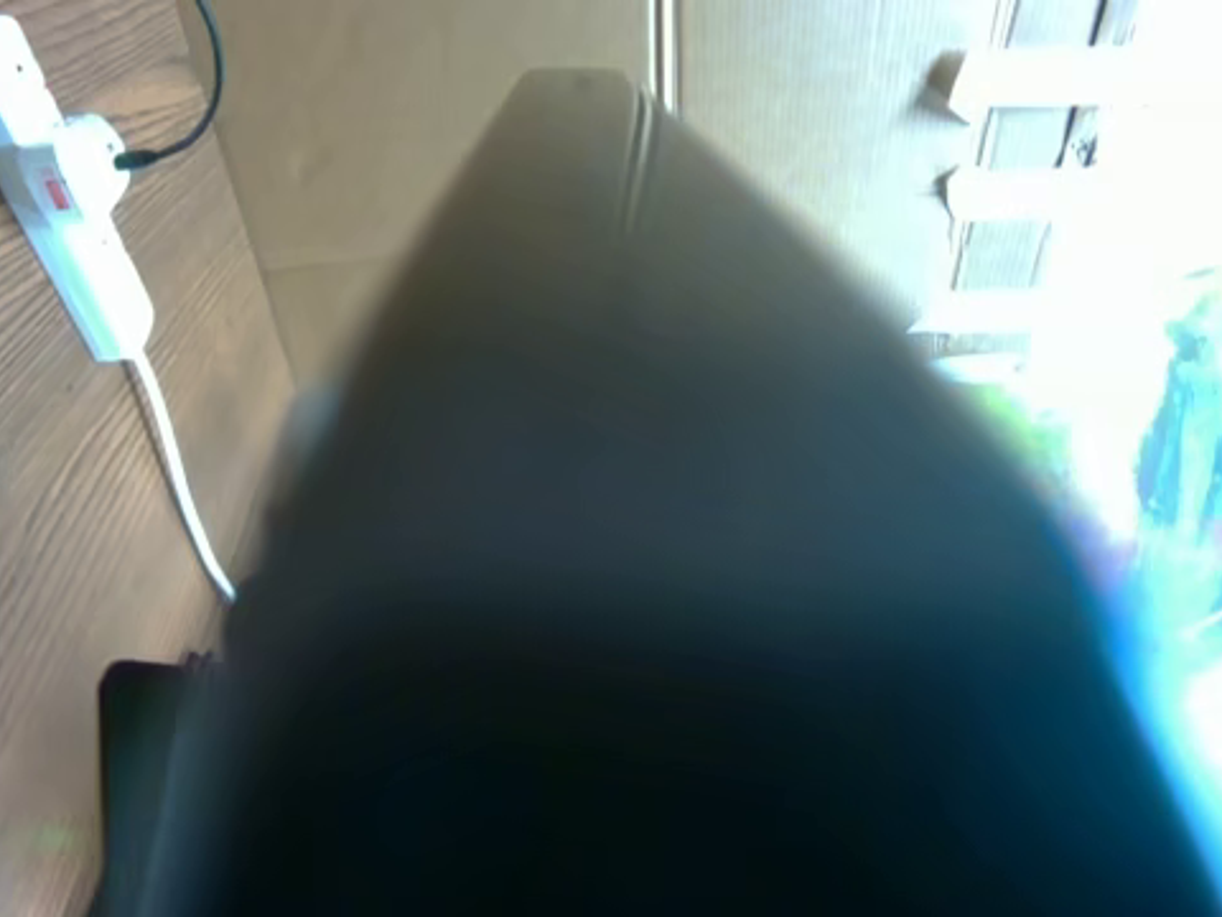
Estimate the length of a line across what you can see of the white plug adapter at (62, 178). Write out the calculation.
Physical size: about 7.0 cm
Opposite edges: (12, 207), (121, 146)
Size in pixels = sqrt((121 - 12)^2 + (207 - 146)^2) = 125 px
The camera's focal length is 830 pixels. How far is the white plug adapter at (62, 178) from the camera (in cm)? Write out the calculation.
Depth = focal length * physical size / size in pixels = 830 * 7.0 / 125 = 46.5 cm
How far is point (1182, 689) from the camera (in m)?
1.27
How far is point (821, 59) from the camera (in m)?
0.76
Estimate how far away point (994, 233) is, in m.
0.86
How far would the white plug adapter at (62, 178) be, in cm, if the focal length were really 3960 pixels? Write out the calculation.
Depth = focal length * physical size / size in pixels = 3960 * 7.0 / 125 = 221.8 cm
